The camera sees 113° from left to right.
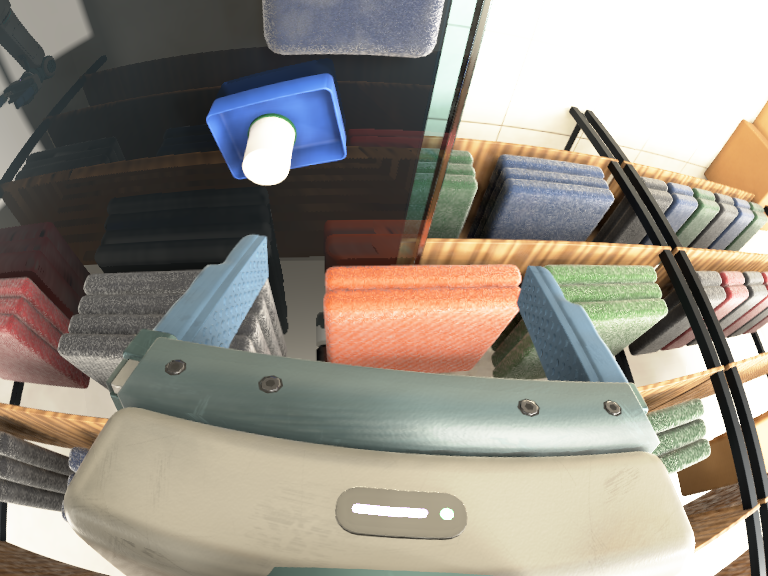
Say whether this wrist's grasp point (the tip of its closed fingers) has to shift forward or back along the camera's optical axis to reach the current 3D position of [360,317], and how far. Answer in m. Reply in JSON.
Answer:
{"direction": "forward", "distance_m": 0.741}

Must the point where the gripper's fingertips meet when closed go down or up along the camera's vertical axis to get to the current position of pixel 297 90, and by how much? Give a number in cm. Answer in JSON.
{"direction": "up", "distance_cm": 27.8}

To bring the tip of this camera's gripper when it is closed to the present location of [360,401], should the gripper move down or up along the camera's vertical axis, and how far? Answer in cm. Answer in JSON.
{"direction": "down", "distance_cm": 2.8}

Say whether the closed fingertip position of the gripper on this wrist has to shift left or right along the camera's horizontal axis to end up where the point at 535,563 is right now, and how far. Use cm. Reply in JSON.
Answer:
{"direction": "right", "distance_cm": 1.6}

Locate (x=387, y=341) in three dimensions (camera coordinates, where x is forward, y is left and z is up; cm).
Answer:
(103.2, -0.9, -14.3)

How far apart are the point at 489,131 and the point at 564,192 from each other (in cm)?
64.5

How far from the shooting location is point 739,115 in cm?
146.1

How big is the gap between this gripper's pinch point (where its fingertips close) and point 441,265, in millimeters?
804

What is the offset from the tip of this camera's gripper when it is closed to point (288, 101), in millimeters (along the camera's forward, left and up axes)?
(400, 158, 291)

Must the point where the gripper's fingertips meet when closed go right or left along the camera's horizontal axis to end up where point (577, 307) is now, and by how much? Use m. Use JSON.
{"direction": "right", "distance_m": 0.066}

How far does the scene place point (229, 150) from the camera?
1.966 feet

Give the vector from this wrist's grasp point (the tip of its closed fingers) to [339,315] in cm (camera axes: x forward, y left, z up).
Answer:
(72.4, 10.7, -7.1)

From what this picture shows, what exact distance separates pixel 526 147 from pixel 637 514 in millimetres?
1409

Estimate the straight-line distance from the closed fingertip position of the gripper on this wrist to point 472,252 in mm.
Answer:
886

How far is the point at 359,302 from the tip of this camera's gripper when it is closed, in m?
0.72

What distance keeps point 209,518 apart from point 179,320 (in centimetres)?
7.1

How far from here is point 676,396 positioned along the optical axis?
1039 mm

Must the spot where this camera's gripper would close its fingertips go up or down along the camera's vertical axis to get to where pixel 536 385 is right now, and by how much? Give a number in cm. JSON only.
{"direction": "down", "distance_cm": 2.8}

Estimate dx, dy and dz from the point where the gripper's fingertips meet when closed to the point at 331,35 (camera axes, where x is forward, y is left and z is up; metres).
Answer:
(0.264, 0.073, 0.319)

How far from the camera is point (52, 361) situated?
0.90 meters
